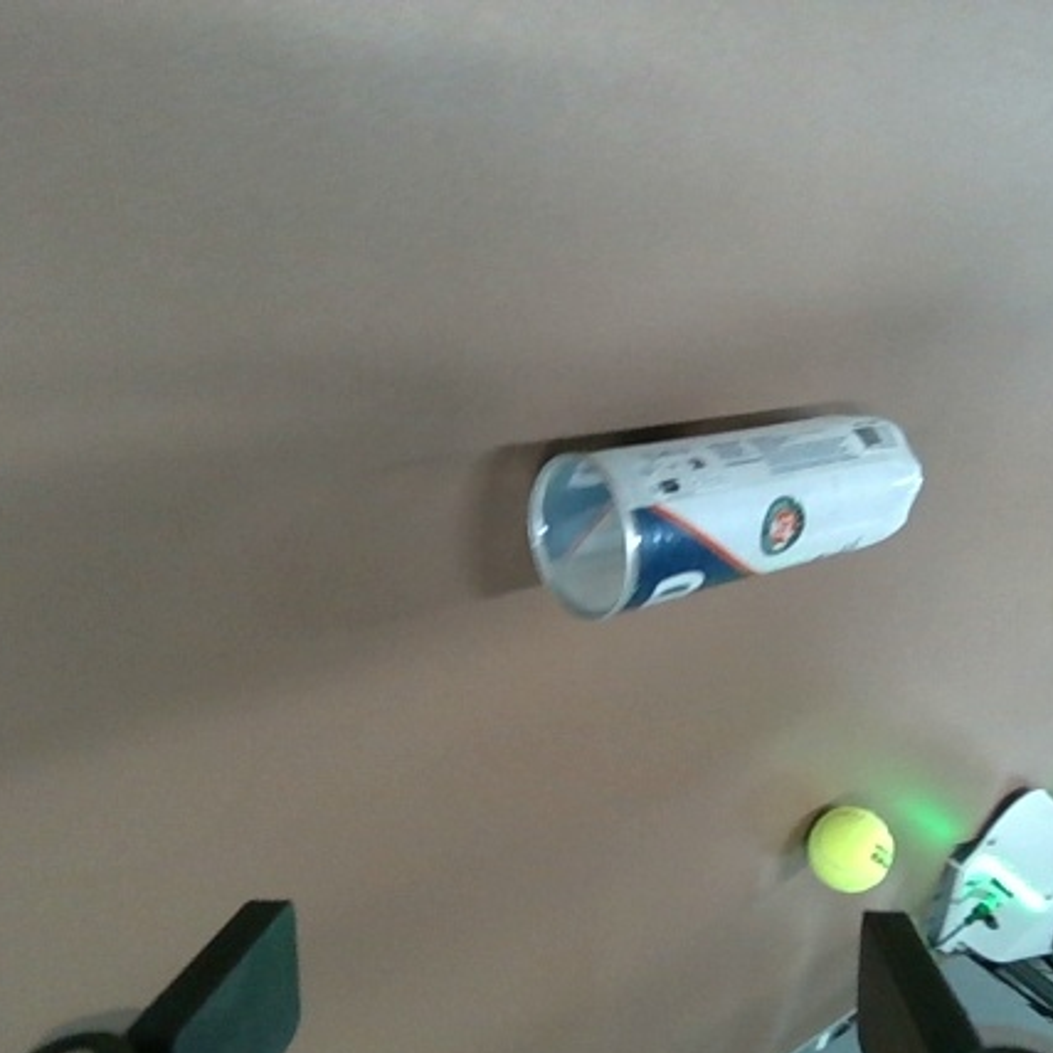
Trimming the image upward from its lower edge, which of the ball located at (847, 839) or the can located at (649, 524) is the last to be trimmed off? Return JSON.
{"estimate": "the can"}

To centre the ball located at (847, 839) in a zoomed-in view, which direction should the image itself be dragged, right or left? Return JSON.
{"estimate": "left"}

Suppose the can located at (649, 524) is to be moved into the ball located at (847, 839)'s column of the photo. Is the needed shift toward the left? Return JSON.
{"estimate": "no"}

